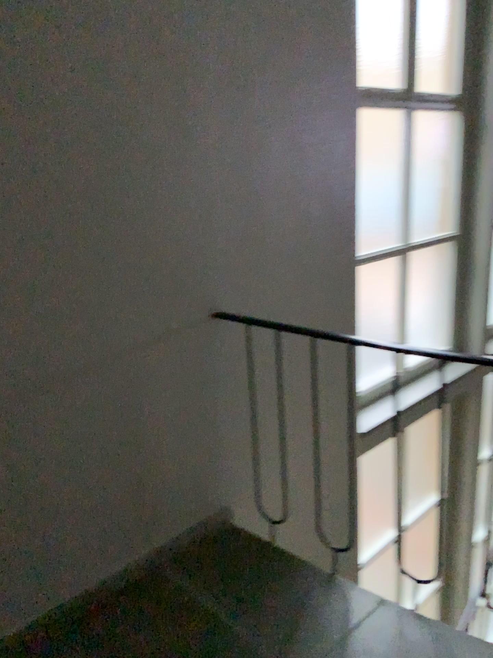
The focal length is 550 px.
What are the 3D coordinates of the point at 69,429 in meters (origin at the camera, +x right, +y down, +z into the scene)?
(-0.56, 0.34, 1.75)

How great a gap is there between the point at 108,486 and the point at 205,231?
0.96m

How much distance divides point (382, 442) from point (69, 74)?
2.64 meters

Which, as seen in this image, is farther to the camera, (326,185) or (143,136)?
(326,185)

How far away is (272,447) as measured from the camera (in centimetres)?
244

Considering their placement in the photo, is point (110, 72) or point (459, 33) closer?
point (110, 72)

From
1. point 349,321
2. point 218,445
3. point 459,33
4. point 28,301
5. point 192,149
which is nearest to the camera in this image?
point 28,301

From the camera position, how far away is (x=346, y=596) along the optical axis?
1869mm

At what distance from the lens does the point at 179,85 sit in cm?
183

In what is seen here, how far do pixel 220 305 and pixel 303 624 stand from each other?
1.13m

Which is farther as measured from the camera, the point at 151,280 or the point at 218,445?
the point at 218,445

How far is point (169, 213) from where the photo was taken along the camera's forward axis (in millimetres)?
1884

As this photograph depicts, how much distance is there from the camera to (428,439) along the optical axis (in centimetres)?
424

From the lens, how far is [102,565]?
6.31 ft

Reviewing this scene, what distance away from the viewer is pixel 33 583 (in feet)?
5.73

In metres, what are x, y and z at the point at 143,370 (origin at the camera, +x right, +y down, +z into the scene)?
(-0.36, 0.17, 1.91)

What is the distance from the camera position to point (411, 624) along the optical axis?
1.76m

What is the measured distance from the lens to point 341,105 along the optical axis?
242 cm

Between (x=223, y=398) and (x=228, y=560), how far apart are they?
61cm

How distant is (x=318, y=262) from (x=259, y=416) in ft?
2.43

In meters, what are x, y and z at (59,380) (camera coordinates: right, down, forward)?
(-0.58, 0.18, 1.70)

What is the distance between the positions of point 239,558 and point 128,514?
460 millimetres

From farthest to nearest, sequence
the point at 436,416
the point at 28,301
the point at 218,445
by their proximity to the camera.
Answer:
1. the point at 436,416
2. the point at 218,445
3. the point at 28,301
